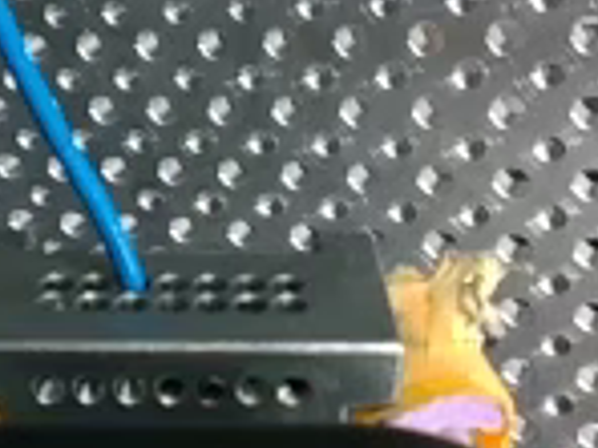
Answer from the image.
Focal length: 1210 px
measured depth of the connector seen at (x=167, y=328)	111mm
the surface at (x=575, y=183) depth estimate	323mm
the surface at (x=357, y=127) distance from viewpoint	335mm
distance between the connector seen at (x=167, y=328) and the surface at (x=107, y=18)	254mm
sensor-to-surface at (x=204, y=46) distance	342mm
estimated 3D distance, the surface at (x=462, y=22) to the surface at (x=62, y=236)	154mm
